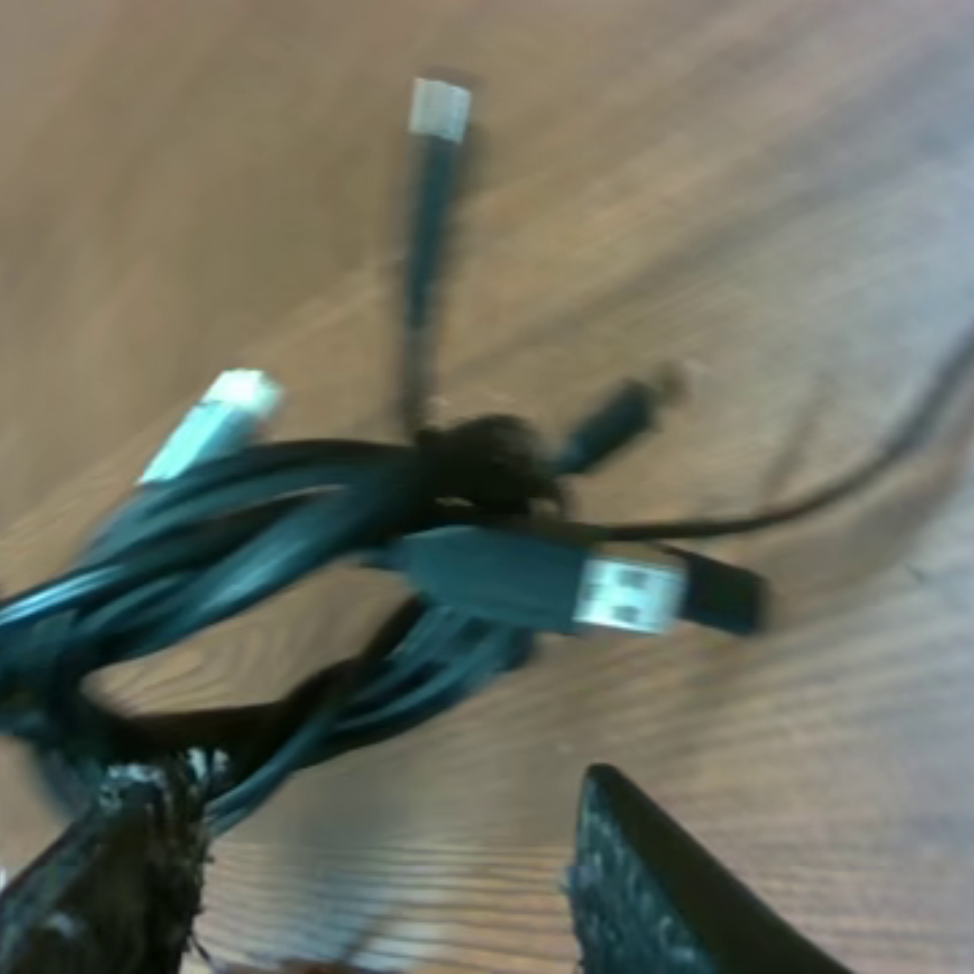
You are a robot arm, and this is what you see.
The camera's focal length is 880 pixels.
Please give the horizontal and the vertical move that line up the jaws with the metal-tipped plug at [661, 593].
right by 39 mm, up by 2 mm
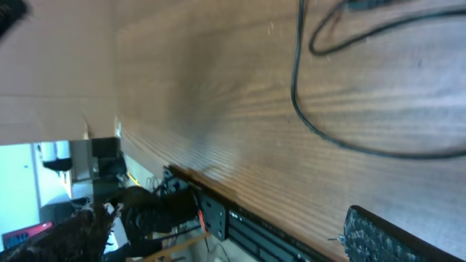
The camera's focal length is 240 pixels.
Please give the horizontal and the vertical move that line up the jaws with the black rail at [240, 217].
right by 14 mm, down by 213 mm
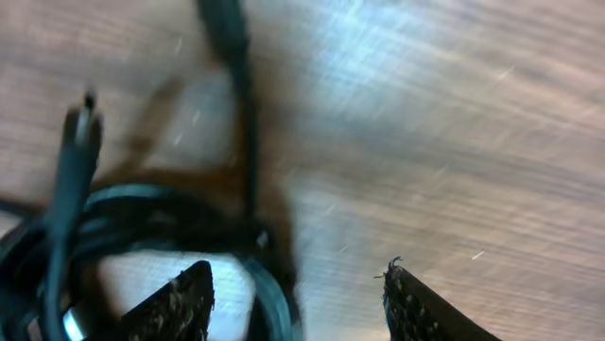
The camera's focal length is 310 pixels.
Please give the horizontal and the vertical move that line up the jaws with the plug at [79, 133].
left by 74 mm, up by 39 mm
